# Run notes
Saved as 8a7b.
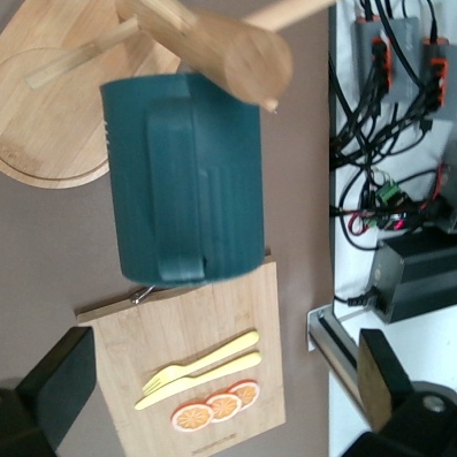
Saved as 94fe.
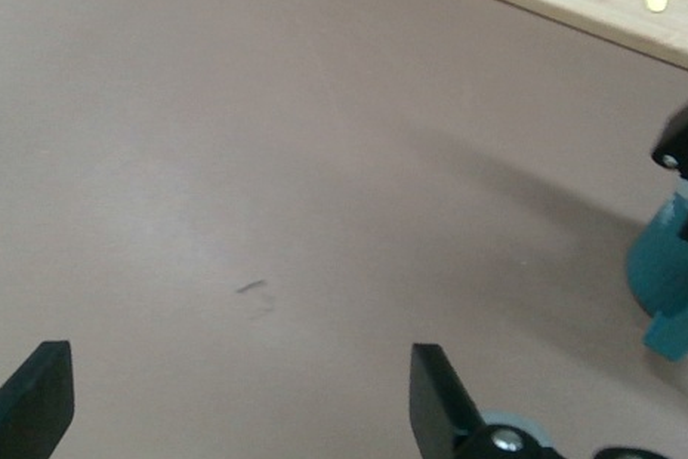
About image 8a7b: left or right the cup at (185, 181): left
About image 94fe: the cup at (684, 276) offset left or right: right: 23cm
